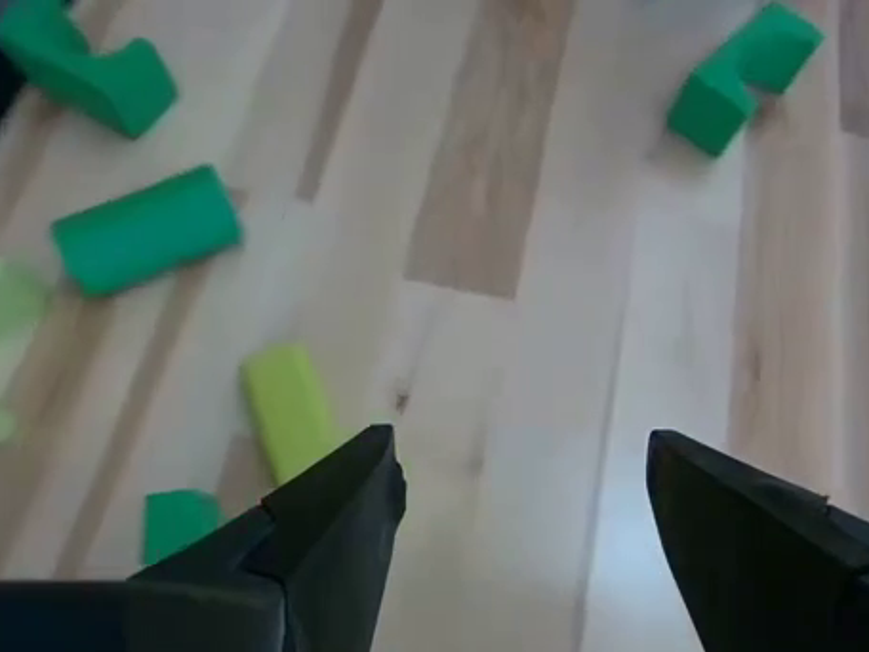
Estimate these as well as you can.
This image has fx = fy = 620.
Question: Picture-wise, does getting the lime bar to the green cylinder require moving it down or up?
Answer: up

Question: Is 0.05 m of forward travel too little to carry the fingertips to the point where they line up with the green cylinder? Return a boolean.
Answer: true

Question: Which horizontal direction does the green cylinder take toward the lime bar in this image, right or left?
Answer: right

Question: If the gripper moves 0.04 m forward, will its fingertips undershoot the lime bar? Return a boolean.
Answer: true

